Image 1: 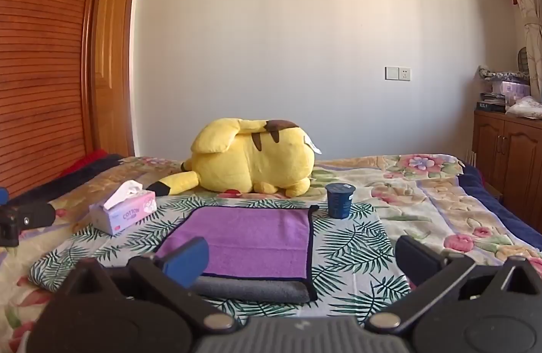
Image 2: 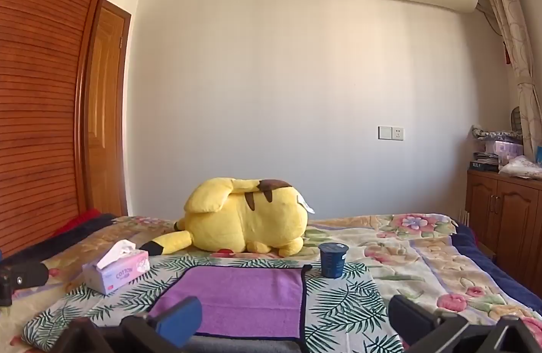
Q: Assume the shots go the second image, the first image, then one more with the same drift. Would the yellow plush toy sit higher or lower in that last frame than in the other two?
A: higher
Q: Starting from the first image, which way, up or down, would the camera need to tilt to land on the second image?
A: up
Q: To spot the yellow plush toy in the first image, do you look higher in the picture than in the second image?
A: yes
